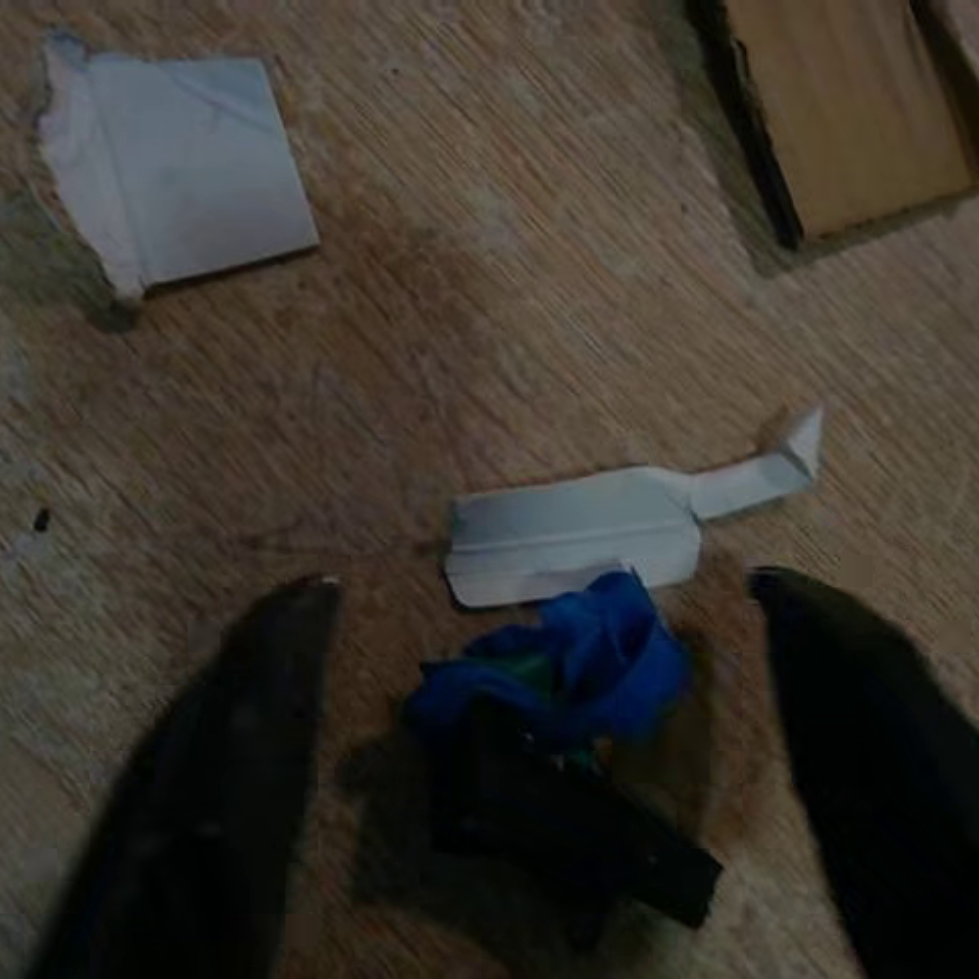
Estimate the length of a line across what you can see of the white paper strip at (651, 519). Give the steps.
True size: about 5.8 cm
Edge pixels: (446, 571), (814, 478)
Size in the image = sqrt((814 - 446)^2 + (571 - 478)^2) = 380 px
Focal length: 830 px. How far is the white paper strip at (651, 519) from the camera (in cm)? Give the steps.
Distance from the camera = focal length * true size / size in the image = 830 * 5.8 / 380 = 12.7 cm
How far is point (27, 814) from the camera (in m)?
0.108
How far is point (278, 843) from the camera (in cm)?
8.2
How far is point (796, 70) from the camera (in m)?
0.132
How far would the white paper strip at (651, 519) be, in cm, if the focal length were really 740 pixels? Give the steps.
Distance from the camera = focal length * true size / size in the image = 740 * 5.8 / 380 = 11.3 cm
